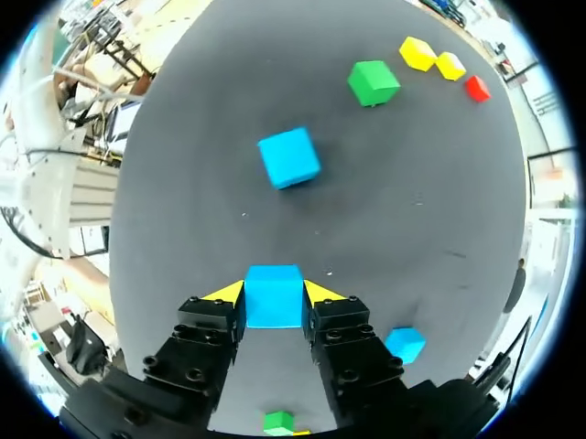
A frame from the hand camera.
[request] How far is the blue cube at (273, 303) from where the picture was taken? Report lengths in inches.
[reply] Its depth is about 4 in.
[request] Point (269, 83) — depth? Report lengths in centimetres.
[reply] 14 cm, roughly.
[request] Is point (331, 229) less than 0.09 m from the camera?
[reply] no
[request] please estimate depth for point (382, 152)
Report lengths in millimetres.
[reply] The depth is 137 mm.
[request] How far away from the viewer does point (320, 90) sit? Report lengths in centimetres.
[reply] I'd say 14 cm.
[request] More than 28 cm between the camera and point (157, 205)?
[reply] no
